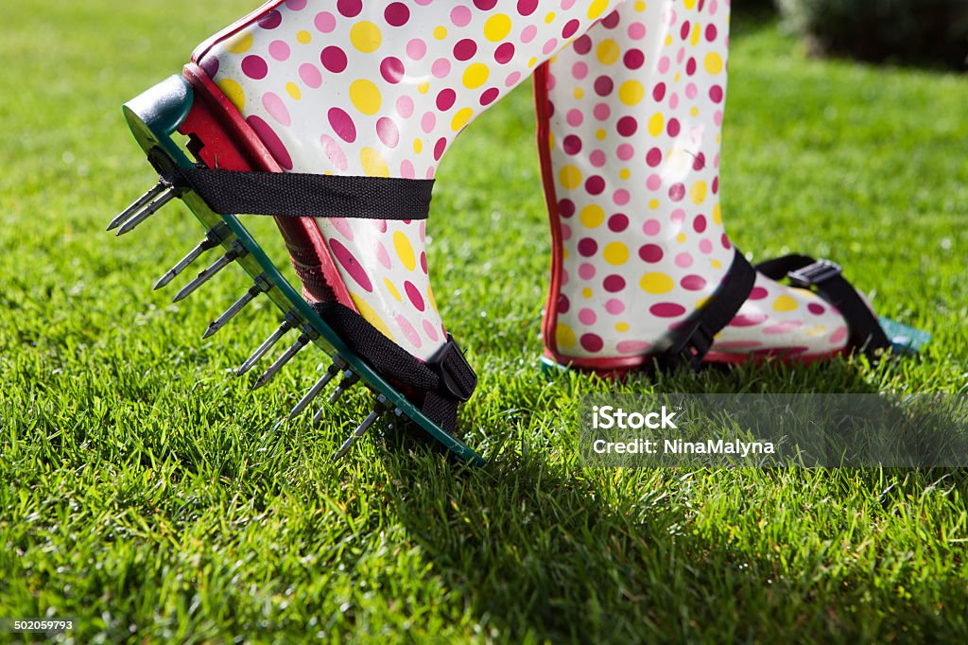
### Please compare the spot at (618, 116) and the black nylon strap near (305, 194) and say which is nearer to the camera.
The black nylon strap near (305, 194)

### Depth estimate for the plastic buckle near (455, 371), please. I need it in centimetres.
Roughly 84.6 cm

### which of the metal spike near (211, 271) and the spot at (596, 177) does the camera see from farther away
The spot at (596, 177)

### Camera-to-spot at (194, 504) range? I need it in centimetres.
Roughly 79.0 cm

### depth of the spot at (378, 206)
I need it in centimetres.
Roughly 79.4 cm

